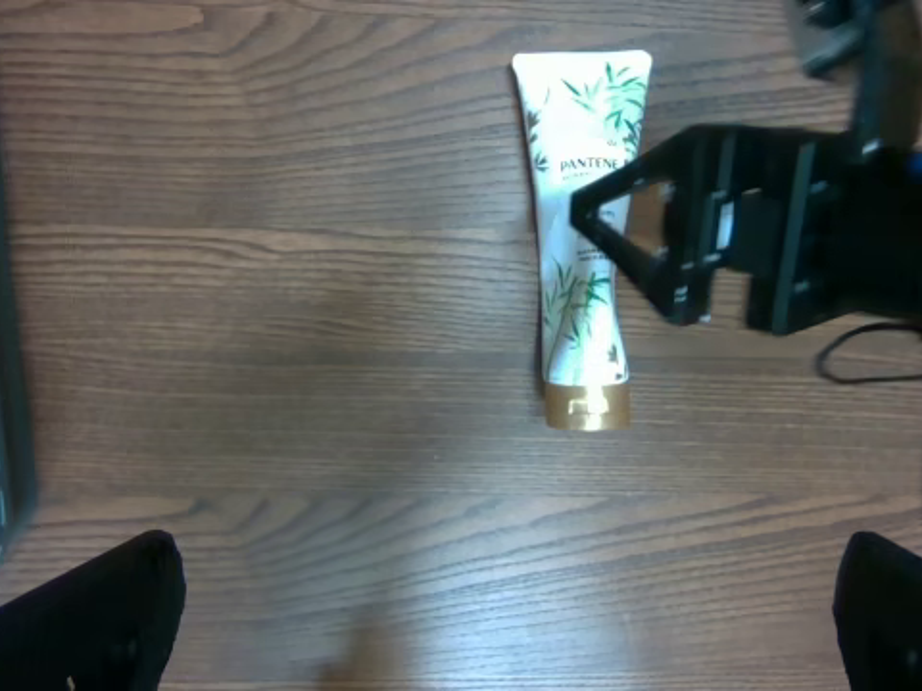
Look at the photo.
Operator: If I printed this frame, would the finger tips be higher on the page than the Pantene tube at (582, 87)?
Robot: Nope
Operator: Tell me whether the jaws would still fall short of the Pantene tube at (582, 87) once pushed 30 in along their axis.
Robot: Nope
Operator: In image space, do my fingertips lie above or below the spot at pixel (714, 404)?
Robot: Below
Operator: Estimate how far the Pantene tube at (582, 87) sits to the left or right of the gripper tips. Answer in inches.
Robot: 1.9 in to the right
